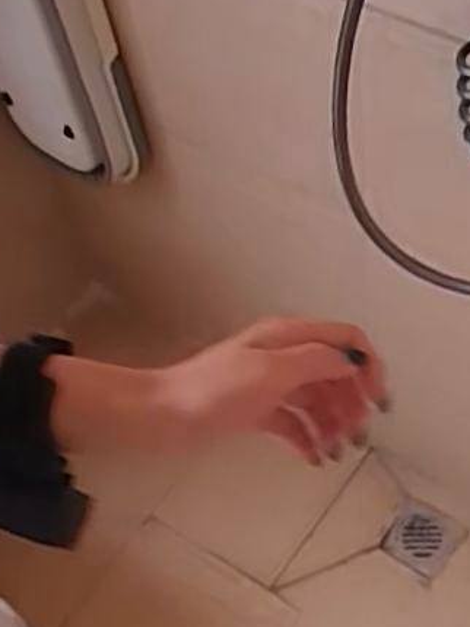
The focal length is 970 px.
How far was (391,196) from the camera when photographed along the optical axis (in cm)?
102.2

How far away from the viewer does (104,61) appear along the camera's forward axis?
3.658 ft

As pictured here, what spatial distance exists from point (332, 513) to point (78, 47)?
778 millimetres

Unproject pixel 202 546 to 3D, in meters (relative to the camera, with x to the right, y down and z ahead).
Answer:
(-0.050, 0.356, 1.468)

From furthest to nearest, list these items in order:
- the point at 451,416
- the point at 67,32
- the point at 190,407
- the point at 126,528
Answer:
the point at 126,528
the point at 451,416
the point at 67,32
the point at 190,407

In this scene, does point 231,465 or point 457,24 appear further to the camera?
point 231,465

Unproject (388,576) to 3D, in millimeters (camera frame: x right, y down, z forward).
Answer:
(229, 392, 1416)

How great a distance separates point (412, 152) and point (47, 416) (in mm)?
603

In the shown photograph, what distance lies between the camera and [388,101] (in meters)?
0.94

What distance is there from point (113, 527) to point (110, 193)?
1.672 feet

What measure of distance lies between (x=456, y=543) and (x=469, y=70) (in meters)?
0.89

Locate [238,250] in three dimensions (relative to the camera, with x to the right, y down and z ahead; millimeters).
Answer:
(5, -81, 1274)

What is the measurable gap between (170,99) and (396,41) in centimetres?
35.5

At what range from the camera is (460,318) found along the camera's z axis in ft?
3.77

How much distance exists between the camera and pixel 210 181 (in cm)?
122.2

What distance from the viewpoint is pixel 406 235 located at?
1.05m

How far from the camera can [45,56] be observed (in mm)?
1121

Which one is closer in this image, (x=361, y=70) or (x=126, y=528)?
(x=361, y=70)

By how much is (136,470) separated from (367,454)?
14.19 inches

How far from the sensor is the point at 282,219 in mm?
1200

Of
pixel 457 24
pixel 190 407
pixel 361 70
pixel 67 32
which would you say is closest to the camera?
pixel 190 407

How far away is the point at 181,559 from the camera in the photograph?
4.781ft

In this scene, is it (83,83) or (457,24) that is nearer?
(457,24)
